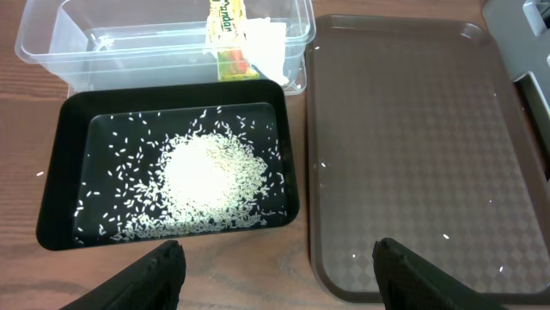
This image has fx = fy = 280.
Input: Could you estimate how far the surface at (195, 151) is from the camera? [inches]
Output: 13.9
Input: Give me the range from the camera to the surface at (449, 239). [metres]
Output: 0.325
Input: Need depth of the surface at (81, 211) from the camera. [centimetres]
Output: 32.2
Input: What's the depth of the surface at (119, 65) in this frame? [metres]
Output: 0.314
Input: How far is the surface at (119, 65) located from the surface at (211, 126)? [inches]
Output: 4.9
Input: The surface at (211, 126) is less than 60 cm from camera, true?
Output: yes
